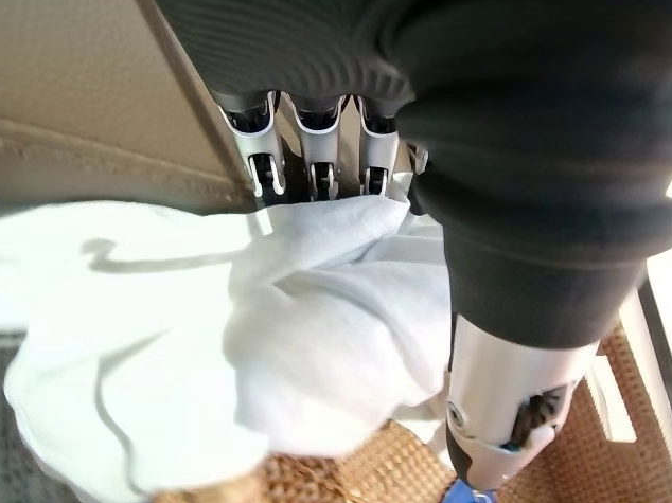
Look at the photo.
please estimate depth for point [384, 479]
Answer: 19.7 centimetres
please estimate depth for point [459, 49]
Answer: 4.9 centimetres
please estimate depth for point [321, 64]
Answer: 7.4 centimetres
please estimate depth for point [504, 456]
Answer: 7.3 centimetres
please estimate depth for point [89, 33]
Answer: 9.8 centimetres
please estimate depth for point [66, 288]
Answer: 10.5 centimetres
